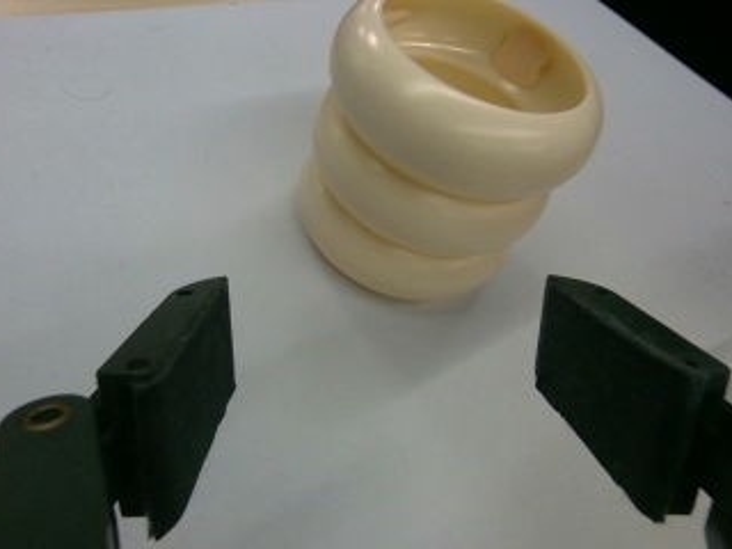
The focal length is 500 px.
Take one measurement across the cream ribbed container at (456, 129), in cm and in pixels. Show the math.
Actual span ≈ 9.5 cm
Opposite edges: (318, 118), (567, 177)
Span in the image = √((567 - 318)² + (177 - 118)²) = 256 px
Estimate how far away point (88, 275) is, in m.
0.197
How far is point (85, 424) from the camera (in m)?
0.063
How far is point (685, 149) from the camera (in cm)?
38.7
